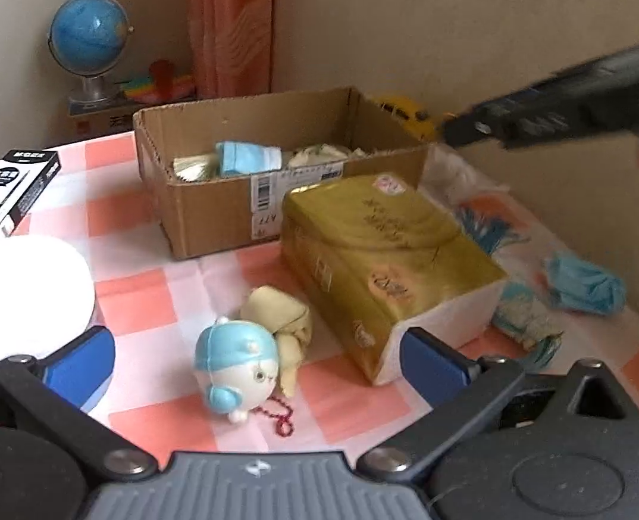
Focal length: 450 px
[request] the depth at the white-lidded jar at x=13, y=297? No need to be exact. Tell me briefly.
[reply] I'd estimate 19 cm.
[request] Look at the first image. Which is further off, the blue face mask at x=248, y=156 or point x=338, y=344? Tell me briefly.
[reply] Probably the blue face mask at x=248, y=156.
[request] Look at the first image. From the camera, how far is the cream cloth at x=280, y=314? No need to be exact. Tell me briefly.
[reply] That's 26 cm.
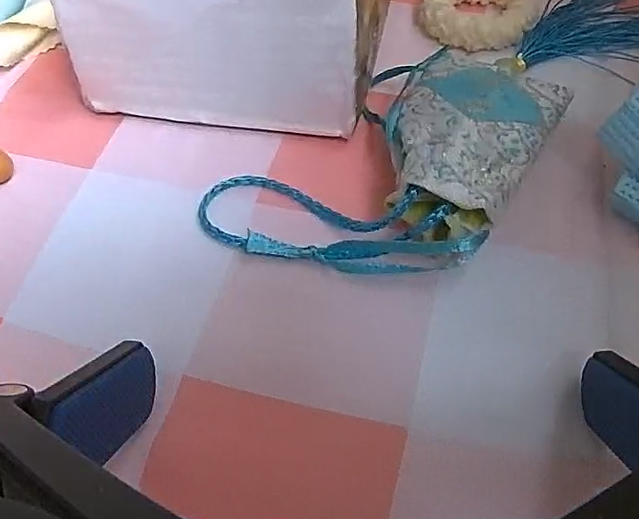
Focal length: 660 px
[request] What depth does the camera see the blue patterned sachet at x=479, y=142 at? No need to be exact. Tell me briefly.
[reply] It's about 17 cm away.
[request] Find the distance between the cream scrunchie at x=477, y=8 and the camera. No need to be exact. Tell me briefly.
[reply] I'd estimate 24 cm.
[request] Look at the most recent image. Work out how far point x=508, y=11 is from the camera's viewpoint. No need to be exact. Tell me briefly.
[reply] 22 cm, roughly.
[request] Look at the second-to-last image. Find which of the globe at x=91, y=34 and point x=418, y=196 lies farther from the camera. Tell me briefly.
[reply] The globe at x=91, y=34, by depth.
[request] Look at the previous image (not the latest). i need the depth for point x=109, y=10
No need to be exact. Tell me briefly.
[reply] I'd say 84 cm.
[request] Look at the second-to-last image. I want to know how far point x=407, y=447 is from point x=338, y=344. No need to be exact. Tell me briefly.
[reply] roughly 21 cm
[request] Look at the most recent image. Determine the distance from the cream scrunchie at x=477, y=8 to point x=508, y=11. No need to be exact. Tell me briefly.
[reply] My estimate is 2 cm.
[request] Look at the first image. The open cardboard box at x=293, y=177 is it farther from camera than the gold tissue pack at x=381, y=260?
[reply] Yes
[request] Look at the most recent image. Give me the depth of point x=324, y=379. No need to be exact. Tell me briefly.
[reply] Point x=324, y=379 sits about 16 cm away.
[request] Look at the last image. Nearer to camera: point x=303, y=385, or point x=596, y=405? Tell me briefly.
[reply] Point x=596, y=405, it seems.
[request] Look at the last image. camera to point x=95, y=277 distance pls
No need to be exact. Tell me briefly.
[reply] Maybe 18 cm.
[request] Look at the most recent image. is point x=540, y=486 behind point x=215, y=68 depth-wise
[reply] No
